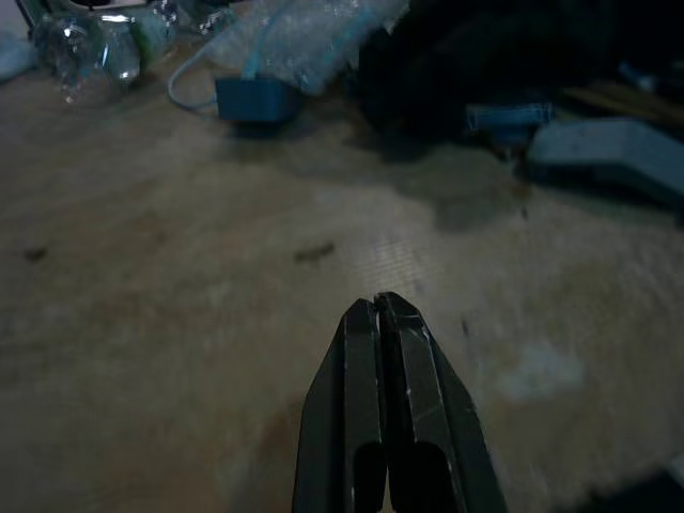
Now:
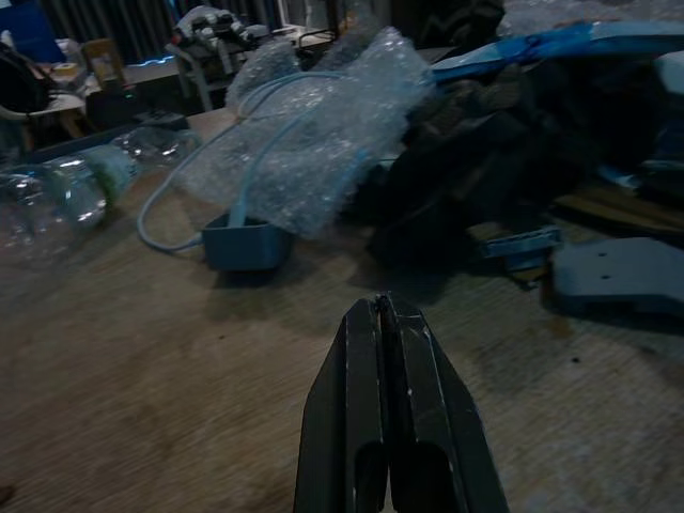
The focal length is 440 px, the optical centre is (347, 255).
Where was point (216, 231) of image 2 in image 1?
[228, 81]
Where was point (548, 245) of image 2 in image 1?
[533, 121]
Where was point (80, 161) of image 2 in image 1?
[120, 17]
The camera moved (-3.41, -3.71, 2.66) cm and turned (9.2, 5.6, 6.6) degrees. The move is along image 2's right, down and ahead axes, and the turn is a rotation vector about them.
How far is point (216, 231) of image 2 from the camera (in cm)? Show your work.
In image 1: (228, 81)
Lens distortion: small
Without the rotation = (228, 81) rotated by (-9.2, -5.6, -6.6) degrees = (172, 171)
Shift in y = 171 - 231 = -60 px
Pixels from centre = 171 - 255 = -84 px
Depth = (focal length * move down - pixels from centre * move ahead) / shift = (440 * (-3.71) - (-84) * 2.66) / (-60) = (-1632.4 - (-223.44)) / (-60) = -1408.96 / (-60) = 23.5 cm
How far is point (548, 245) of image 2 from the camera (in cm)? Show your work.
In image 1: (533, 121)
Lens distortion: small
Without the rotation = (533, 121) rotated by (-9.2, -5.6, -6.6) degrees = (467, 182)
Shift in x = 467 - 548 = -81 px
Pixels from centre = 467 - 347 = 120 px
Depth = (focal length * move right - pixels from centre * move ahead) / shift = (440 * (-3.41) - 120 * 2.66) / (-81) = (-1500.4 - 319.2) / (-81) = -1819.6 / (-81) = 22.5 cm
